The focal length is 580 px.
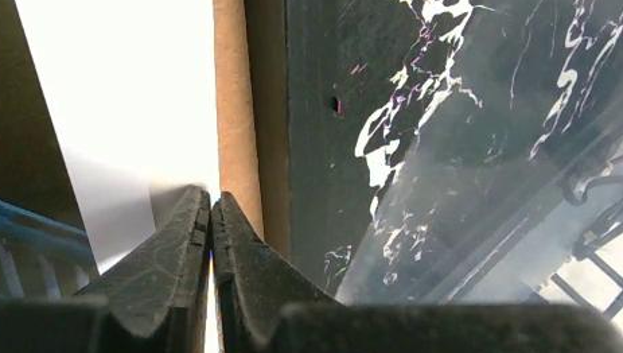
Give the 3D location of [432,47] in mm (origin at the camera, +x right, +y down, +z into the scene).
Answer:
(40, -43, 199)

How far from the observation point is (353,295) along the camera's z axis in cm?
30.2

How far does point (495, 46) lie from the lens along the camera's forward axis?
237mm

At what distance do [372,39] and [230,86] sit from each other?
0.056 metres

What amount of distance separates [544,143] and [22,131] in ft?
1.180

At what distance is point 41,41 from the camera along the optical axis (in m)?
0.087

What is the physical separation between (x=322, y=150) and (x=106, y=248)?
6.2 centimetres

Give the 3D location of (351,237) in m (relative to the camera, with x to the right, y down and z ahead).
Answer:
(0.016, 0.025, 0.254)

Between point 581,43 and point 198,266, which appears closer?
point 198,266

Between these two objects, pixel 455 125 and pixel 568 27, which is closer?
pixel 455 125

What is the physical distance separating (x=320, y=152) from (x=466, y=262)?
31.2cm

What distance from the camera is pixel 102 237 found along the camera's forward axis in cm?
12.9

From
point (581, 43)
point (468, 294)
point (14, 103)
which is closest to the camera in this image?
point (14, 103)

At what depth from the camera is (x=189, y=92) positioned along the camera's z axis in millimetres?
119

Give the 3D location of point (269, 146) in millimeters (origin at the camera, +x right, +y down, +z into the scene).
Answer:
(-11, -8, 148)

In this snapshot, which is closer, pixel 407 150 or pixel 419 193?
pixel 407 150

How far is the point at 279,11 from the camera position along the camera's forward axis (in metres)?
0.112

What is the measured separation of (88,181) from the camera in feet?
0.376

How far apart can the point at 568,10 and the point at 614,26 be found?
0.086 metres

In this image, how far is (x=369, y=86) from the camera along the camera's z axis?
0.604 feet

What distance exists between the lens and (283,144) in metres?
0.144

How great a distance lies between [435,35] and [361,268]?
0.130 meters

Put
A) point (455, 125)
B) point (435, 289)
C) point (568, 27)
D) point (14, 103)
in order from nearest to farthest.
point (14, 103)
point (455, 125)
point (568, 27)
point (435, 289)
